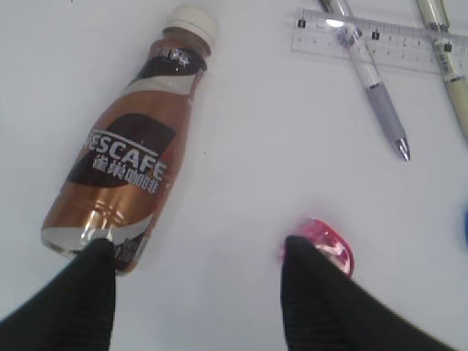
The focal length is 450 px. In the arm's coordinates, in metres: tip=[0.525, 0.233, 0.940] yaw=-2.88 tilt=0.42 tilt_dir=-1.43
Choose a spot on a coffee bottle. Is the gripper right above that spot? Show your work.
Coffee bottle: at (113, 193)
Going straight down, the gripper lands at: (181, 211)
Offset right in the picture ≈ -0.038 m
Offset up in the picture ≈ 0.014 m
Picture right, in the arm's axes = (cos(yaw), sin(yaw)) = (cos(-2.88), sin(-2.88)) = (-0.966, -0.259)
Picture up, in the arm's axes = (-sin(yaw), cos(yaw)) = (0.259, -0.966)
Move = offset right × picture right + offset up × picture up = -0.038 × (-0.966, -0.259) + 0.014 × (0.259, -0.966) = (0.040, -0.004) m
New position = tip + move = (0.525, 0.233) + (0.040, -0.004) = (0.565, 0.229) m
Length of the move = √(0.040² + (-0.004)²) = 0.040 m
Lined up (within 0.02 m)? 0.040 ≥ 0.02, so no
